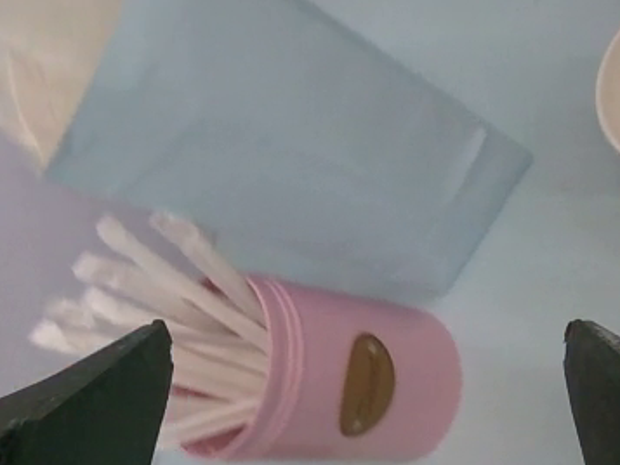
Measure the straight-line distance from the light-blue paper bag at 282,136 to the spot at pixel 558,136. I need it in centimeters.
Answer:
19.1 cm
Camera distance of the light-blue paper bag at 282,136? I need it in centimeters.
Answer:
32.1 cm
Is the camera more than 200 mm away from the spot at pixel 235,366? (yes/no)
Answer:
yes
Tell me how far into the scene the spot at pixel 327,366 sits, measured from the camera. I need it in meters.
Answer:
0.351 m
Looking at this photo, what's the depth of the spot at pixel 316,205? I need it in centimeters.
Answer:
35.3 cm
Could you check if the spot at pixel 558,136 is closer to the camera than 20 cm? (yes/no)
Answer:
no
